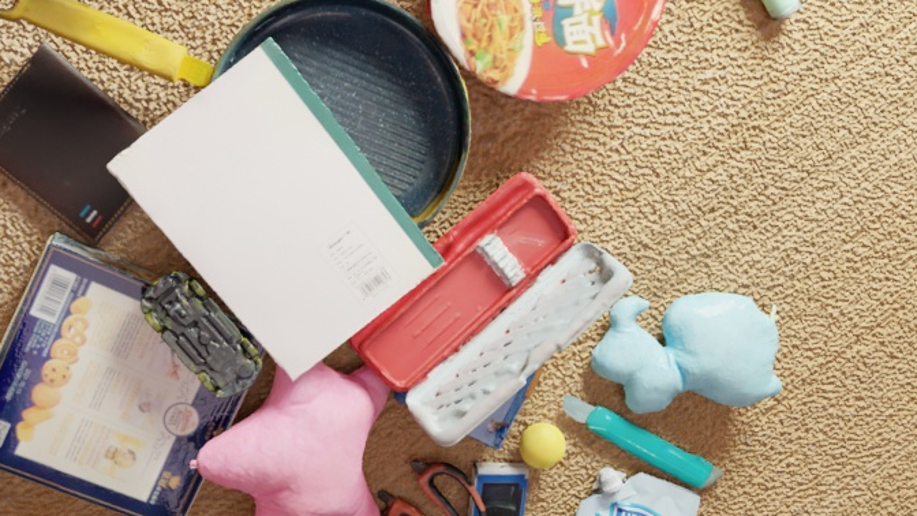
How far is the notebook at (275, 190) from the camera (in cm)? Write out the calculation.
Edge pixels: (188, 98), (368, 324)
Actual size ≈ 21.2 cm
Apparent size = √((368 - 188)² + (324 - 98)²) = 289 px
Focal length ≈ 1250 px
Distance from the camera = focal length × actual size / apparent size = 1250 × 21.2 / 289 = 91.7 cm
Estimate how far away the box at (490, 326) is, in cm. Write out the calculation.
Edge pixels: (388, 387), (569, 218)
Actual size ≈ 19.7 cm
Apparent size = √((569 - 388)² + (387 - 218)²) = 248 px
Distance from the camera = focal length × actual size / apparent size = 1250 × 19.7 / 248 = 99.3 cm
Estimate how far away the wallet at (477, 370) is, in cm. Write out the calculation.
Edge pixels: (424, 431), (558, 319)
Actual size ≈ 14.6 cm
Apparent size = √((558 - 424)² + (431 - 319)²) = 175 px
Distance from the camera = focal length × actual size / apparent size = 1250 × 14.6 / 175 = 104.3 cm
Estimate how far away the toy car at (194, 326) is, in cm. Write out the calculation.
Edge pixels: (153, 282), (250, 385)
Actual size ≈ 10.7 cm
Apparent size = √((250 - 153)² + (385 - 282)²) = 141 px
Distance from the camera = focal length × actual size / apparent size = 1250 × 10.7 / 141 = 94.9 cm
